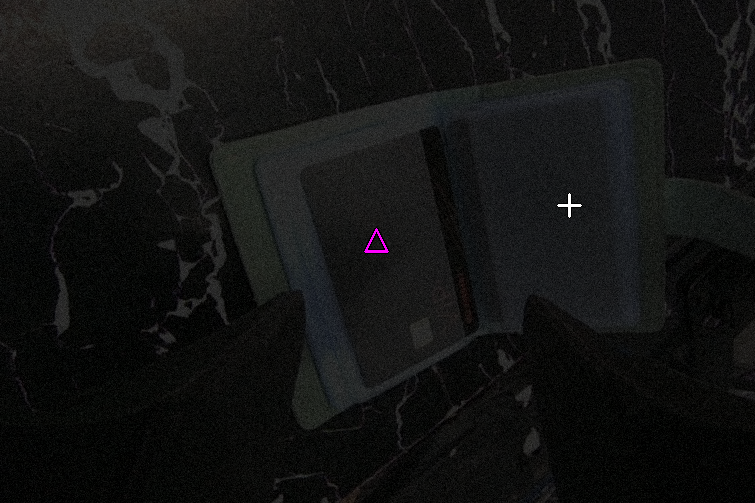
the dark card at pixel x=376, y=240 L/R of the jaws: left
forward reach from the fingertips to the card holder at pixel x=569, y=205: 2.0 inches
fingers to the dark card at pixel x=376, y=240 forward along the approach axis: 1.5 inches
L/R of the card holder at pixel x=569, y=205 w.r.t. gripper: right
